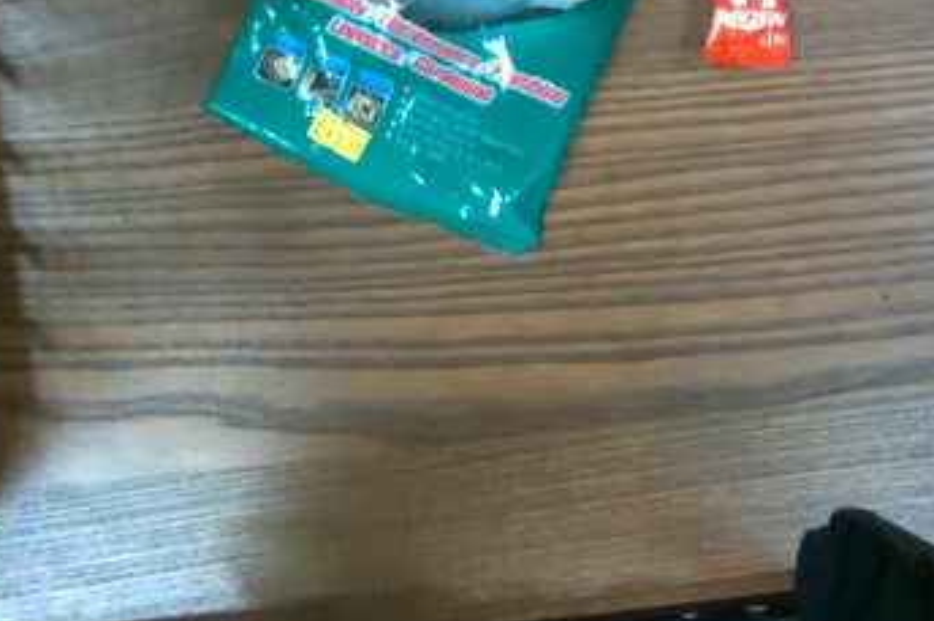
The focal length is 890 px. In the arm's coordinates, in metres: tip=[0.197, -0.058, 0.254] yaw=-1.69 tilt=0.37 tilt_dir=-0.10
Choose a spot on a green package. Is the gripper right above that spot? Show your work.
Green package: at (408, 79)
Going straight down, the gripper lands at: (398, 271)
Error right in the image ≈ 0.004 m
Error up in the image ≈ 0.076 m
Image right, in the arm's axes = (cos(yaw), sin(yaw)) = (cos(-1.69), sin(-1.69)) = (-0.119, -0.993)
Image up, in the arm's axes = (-sin(yaw), cos(yaw)) = (0.993, -0.119)
Move = error right * image right + error up * image up = 0.004 * (-0.119, -0.993) + 0.076 * (0.993, -0.119) = (0.075, -0.013) m
Goal = tip + move = (0.197, -0.058) + (0.075, -0.013) = (0.272, -0.071) m
Distance to move = sqrt(0.075^2 + (-0.013)^2) = 0.076 m
Lined up (within 0.02 m)? 0.076 >= 0.02, so no
